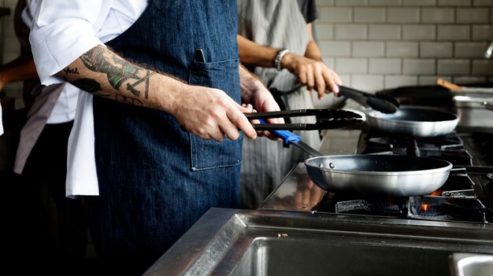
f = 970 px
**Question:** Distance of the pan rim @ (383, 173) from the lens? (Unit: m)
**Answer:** roughly 1.56 m

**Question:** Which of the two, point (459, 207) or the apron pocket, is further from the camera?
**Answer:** the apron pocket

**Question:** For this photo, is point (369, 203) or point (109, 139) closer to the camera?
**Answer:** point (369, 203)

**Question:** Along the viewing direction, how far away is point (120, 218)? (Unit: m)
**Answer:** roughly 1.87 m

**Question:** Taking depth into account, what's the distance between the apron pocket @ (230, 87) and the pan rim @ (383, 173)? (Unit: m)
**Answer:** roughly 0.46 m

